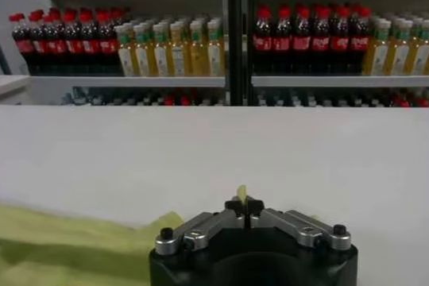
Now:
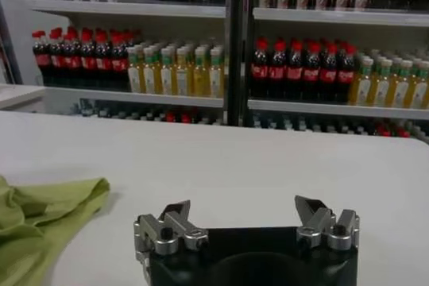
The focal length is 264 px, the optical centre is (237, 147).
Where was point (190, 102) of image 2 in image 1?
[188, 83]
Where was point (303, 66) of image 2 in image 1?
[311, 34]
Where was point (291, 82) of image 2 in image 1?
[299, 53]
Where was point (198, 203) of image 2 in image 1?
[204, 205]
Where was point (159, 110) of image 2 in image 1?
[156, 93]
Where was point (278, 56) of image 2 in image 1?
[283, 24]
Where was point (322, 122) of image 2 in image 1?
[333, 96]
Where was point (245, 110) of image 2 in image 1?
[248, 89]
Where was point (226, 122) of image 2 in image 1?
[228, 103]
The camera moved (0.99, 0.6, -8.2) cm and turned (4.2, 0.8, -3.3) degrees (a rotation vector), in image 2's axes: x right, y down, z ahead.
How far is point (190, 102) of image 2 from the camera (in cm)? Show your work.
Same point in image 1: (188, 83)
Lens distortion: small
With the camera's turn undone = (188, 83) rotated by (-4.2, -0.8, 3.3) degrees = (188, 100)
Shift in x = 188 − 190 = -2 px, too small to triangulate
Estimated depth ≈ 114.3 cm
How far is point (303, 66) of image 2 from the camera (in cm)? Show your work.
Same point in image 1: (311, 34)
Lens distortion: small
With the camera's turn undone = (311, 34) rotated by (-4.2, -0.8, 3.3) degrees = (311, 61)
Shift in x = 311 − 303 = 8 px, too small to triangulate
Estimated depth ≈ 108.8 cm
